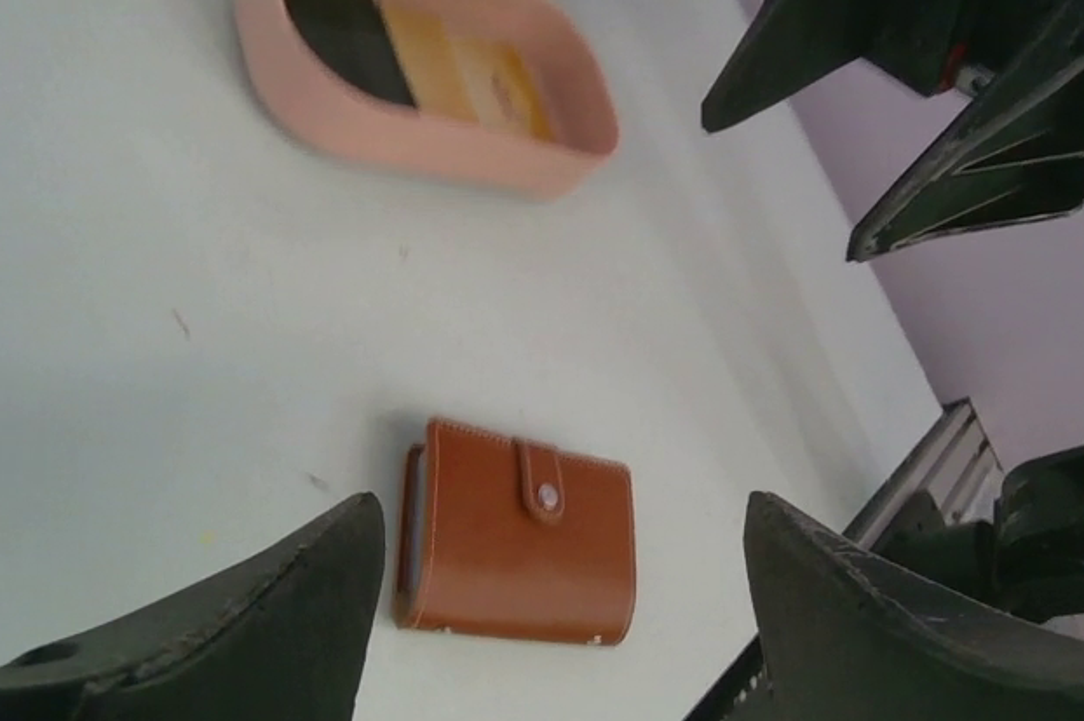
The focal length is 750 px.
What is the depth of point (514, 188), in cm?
38.0
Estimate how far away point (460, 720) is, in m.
0.274
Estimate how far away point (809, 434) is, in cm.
51.9
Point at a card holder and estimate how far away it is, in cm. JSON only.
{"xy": [516, 554], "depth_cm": 28.7}
